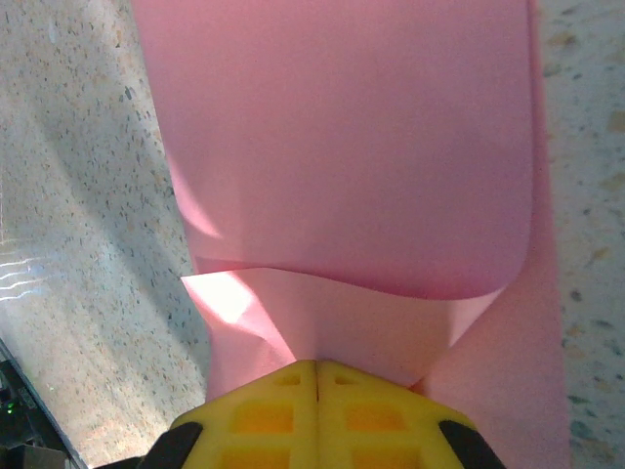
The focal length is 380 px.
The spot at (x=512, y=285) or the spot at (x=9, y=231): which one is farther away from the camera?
the spot at (x=9, y=231)
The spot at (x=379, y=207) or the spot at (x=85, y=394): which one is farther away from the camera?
the spot at (x=85, y=394)
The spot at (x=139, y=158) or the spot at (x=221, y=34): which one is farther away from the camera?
the spot at (x=139, y=158)
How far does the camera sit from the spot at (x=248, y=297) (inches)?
4.2 inches
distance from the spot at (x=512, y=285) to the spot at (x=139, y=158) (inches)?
4.9 inches
